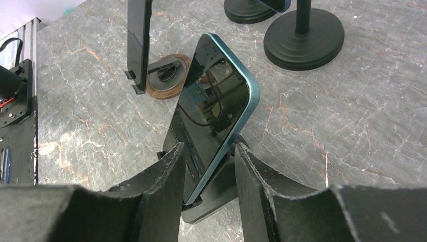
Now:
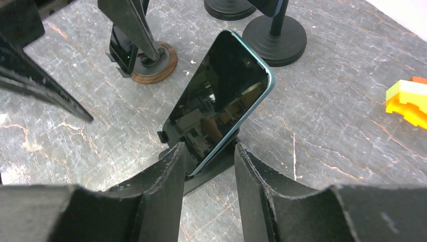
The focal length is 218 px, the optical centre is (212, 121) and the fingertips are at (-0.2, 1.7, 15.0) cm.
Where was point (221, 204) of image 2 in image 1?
[232, 236]
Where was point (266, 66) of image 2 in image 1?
[244, 75]
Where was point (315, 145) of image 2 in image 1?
[356, 167]
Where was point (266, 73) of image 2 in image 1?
[245, 80]
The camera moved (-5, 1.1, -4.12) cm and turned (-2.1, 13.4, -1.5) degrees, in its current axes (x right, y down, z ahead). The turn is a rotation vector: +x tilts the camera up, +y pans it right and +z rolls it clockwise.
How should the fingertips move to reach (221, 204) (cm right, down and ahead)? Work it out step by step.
Same point in image 1: (232, 236)
Lens distortion: small
Without the rotation = (232, 236) rotated by (2.1, -13.4, 1.5) degrees = (178, 227)
Shift in x = 178 - 221 = -43 px
Pixels from centre = 178 - 212 = -34 px
Depth = (focal length * move right - pixels from centre * move ahead) / shift = (218 * (-5) - (-34) * (-4.12)) / (-43) = (-1090 - 140.08) / (-43) = -1230.08 / (-43) = 28.6 cm
Right of the camera = (x - centre x) * depth / focal length = (221 - 212) * 28.6 / 218 = 1.2 cm
Down from the camera = (y - centre y) * depth / focal length = (204 - 121) * 28.6 / 218 = 10.9 cm
Offset = (right, down, depth) - fingertips = (1.2, 10.9, 28.6) - (-0.2, 1.7, 15.0) = (1.4, 9.2, 13.6) cm
If I closed now, would that point be between the fingertips? no
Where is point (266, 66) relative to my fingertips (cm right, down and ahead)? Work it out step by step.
Same point in image 1: (244, 75)
Lens distortion: small
Without the rotation = (244, 75) rotated by (2.1, -13.4, 1.5) degrees = (194, 67)
Shift in x = 194 - 266 = -72 px
Pixels from centre = 194 - 212 = -18 px
Depth = (focal length * move right - pixels from centre * move ahead) / shift = (218 * (-5) - (-18) * (-4.12)) / (-72) = (-1090 - 74.16) / (-72) = -1164.16 / (-72) = 16.2 cm
Right of the camera = (x - centre x) * depth / focal length = (266 - 212) * 16.2 / 218 = 4.0 cm
Down from the camera = (y - centre y) * depth / focal length = (66 - 121) * 16.2 / 218 = -4.1 cm
Offset = (right, down, depth) - fingertips = (4.0, -4.1, 16.2) - (-0.2, 1.7, 15.0) = (4.2, -5.8, 1.2) cm
If I closed now, would that point be between the fingertips? no
